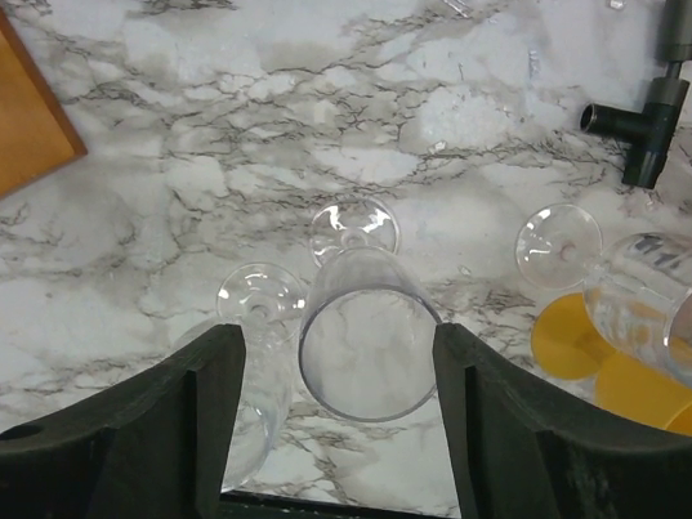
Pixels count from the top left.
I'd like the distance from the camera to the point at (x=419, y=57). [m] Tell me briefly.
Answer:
The point at (x=419, y=57) sits 0.353 metres from the camera.
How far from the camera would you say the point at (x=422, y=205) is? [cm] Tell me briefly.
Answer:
The depth of the point at (x=422, y=205) is 37.8 centimetres.
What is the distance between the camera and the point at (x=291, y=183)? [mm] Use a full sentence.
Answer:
Seen from the camera, the point at (x=291, y=183) lies at a depth of 372 millimetres.
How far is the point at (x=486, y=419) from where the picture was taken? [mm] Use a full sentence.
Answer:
The z-distance from the camera to the point at (x=486, y=419) is 90 millimetres.
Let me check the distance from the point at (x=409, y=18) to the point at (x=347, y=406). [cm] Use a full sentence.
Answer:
The direct distance between the point at (x=409, y=18) and the point at (x=347, y=406) works out to 27.8 centimetres.
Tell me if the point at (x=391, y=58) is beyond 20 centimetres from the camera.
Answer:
yes
